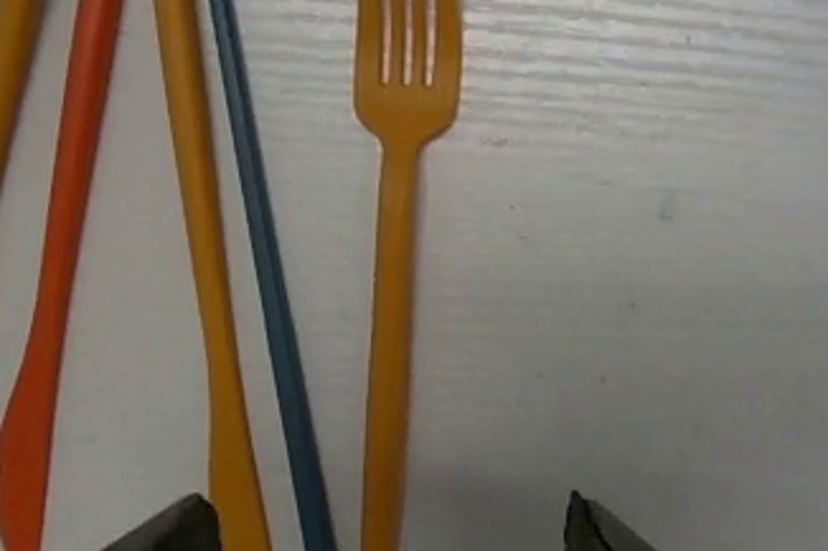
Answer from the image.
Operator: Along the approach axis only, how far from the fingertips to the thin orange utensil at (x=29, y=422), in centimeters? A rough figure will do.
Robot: 7
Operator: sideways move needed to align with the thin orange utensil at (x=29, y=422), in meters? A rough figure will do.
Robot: 0.09 left
